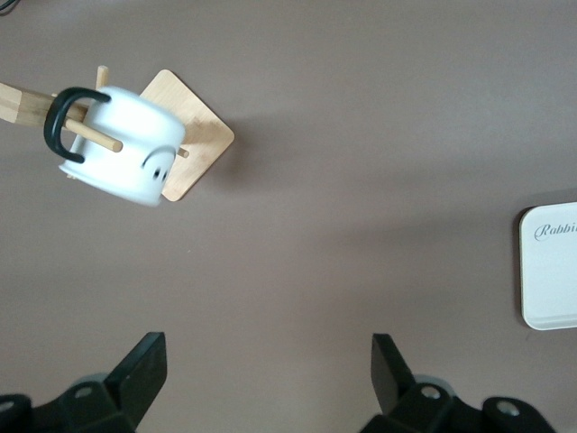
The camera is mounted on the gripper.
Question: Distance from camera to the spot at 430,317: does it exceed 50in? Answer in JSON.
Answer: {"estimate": false}

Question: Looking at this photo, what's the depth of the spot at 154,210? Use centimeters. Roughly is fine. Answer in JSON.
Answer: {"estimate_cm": 61}

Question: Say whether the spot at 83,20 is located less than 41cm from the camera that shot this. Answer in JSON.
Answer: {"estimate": false}

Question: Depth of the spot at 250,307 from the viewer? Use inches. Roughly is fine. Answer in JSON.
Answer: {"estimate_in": 25}

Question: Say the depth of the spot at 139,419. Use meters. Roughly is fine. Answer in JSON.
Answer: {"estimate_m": 0.13}

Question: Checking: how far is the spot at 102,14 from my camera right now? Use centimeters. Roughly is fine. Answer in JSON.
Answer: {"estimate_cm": 56}

